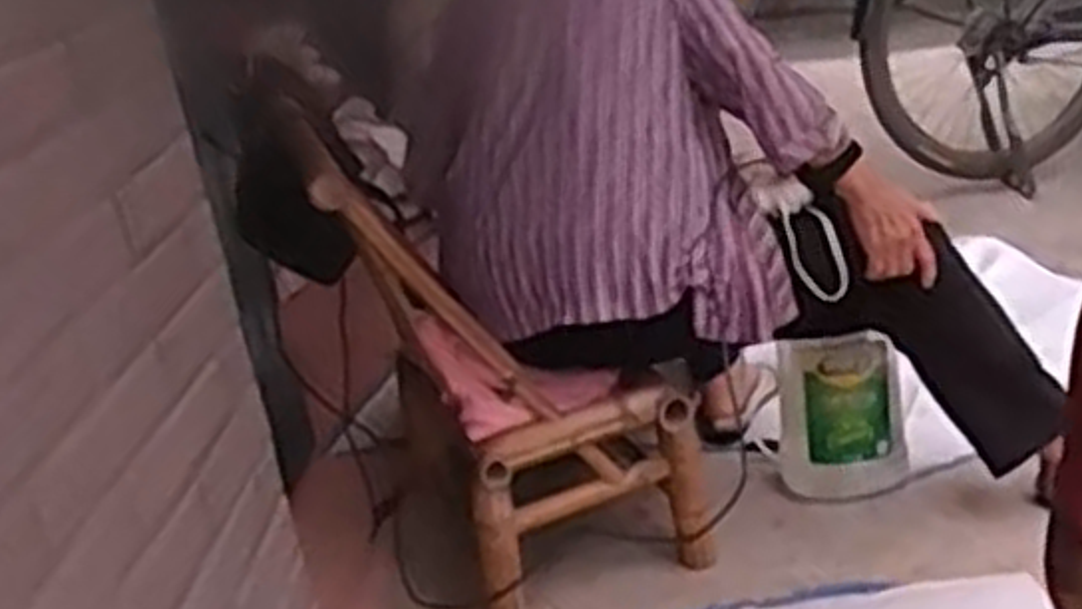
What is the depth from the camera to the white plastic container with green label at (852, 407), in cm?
184.2
